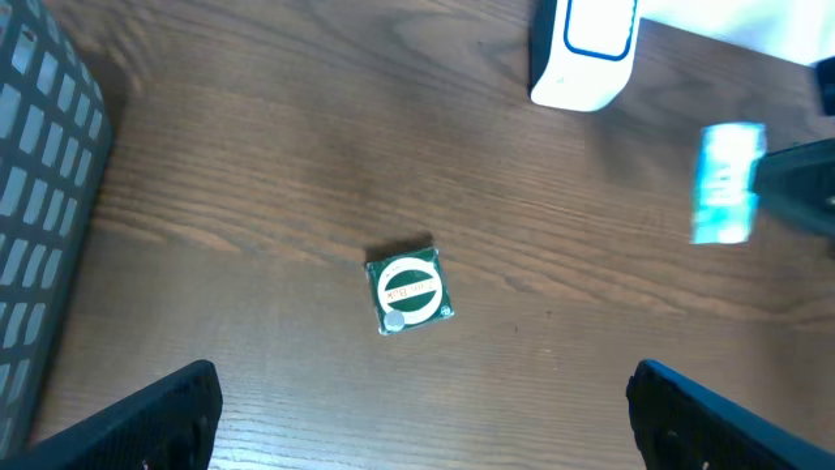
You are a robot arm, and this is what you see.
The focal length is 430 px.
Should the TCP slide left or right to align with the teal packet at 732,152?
Right.
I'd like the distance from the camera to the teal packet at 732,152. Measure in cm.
27.4 centimetres.
